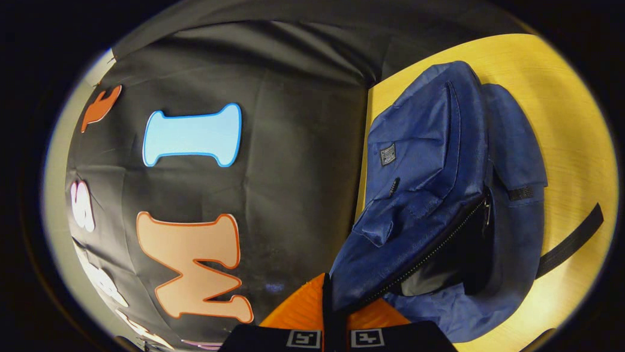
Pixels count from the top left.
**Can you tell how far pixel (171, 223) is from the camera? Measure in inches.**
Roughly 14.8 inches.

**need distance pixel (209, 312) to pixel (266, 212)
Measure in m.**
It comes to 0.425 metres.

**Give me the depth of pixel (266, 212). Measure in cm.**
Maybe 46.1 centimetres.

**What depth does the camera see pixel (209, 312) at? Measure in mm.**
Depth: 383 millimetres.

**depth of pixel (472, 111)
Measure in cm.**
Roughly 14.2 centimetres.

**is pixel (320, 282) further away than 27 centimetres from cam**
Nope

